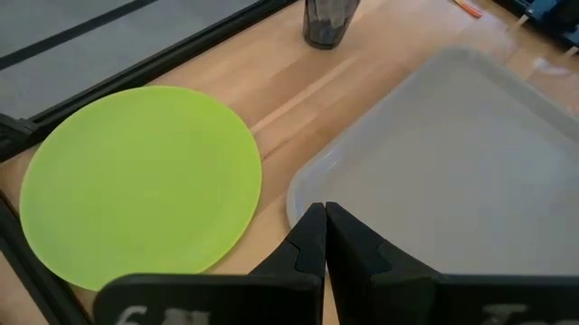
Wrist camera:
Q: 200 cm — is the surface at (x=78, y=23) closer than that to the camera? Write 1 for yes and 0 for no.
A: 1
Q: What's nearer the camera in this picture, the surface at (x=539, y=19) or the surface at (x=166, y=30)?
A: the surface at (x=539, y=19)
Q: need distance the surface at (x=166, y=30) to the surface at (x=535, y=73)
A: about 161.2 cm
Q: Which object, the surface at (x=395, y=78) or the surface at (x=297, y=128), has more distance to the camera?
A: the surface at (x=395, y=78)
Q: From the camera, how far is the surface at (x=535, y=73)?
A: about 52.8 cm
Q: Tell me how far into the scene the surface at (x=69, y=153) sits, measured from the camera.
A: about 34.1 cm
